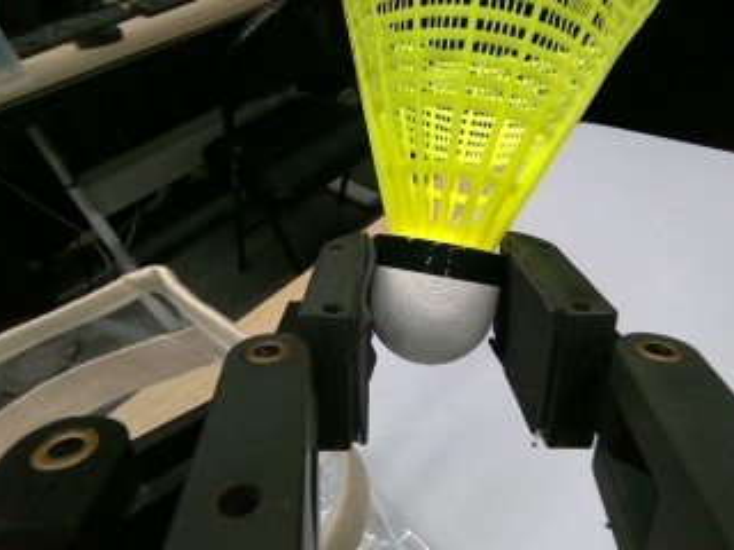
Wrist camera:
- From the camera, how far is the spot at pixel (120, 202), in meters? No need to be exact.
= 1.6
- From the spot at pixel (81, 434), how far is the spot at pixel (115, 127), in meters? No need to be exact.
= 1.7
- From the camera, how far is the spot at pixel (297, 214), in meters? No need to be exact.
= 1.7
